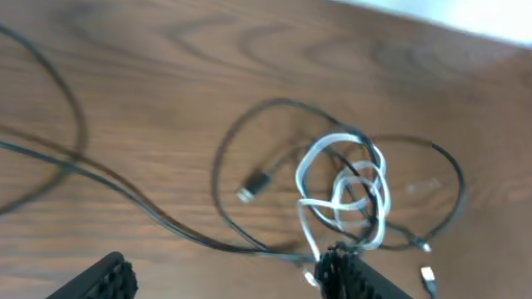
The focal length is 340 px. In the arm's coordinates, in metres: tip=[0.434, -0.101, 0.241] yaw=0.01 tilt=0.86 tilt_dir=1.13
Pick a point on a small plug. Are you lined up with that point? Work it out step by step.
Small plug: at (258, 180)
Spot straight below the gripper: (111, 261)
Error right in the picture ≈ 0.153 m
Error up in the picture ≈ 0.090 m
Picture right, in the arm's axes = (cos(yaw), sin(yaw)) = (cos(0.01), sin(0.01)) = (1.000, 0.010)
Picture up, in the arm's axes = (-sin(yaw), cos(yaw)) = (-0.010, 1.000)
Move = error right * picture right + error up * picture up = 0.153 * (1.000, 0.010) + 0.090 * (-0.010, 1.000) = (0.152, 0.092) m
Goal = tip + move = (0.434, -0.101) + (0.152, 0.092) = (0.586, -0.009) m
Length of the move = sqrt(0.152^2 + 0.092^2) = 0.178 m
Lined up (within 0.02 m)? 0.178 >= 0.02, so no
